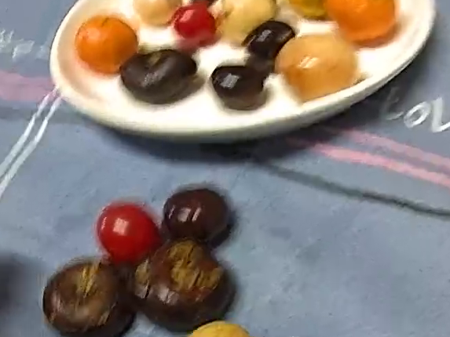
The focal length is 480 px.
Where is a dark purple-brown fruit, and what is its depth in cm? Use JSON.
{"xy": [182, 285], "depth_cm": 19.9}
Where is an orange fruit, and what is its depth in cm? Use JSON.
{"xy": [361, 2], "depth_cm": 25.9}
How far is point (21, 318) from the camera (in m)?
0.227
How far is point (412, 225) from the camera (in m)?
0.210
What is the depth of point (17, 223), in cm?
26.8
